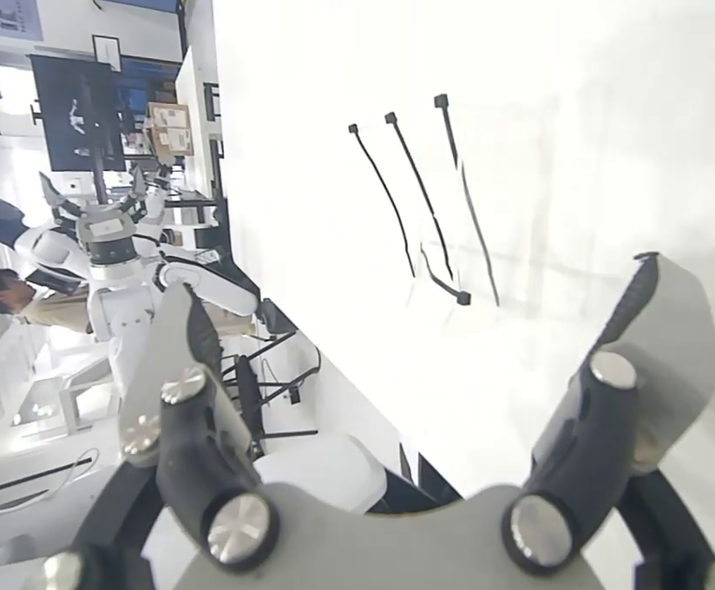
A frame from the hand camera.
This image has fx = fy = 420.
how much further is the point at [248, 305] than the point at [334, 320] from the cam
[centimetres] 210.4 centimetres
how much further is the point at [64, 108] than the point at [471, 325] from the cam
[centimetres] 402.1 centimetres
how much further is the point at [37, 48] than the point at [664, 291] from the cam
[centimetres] 461.7 centimetres
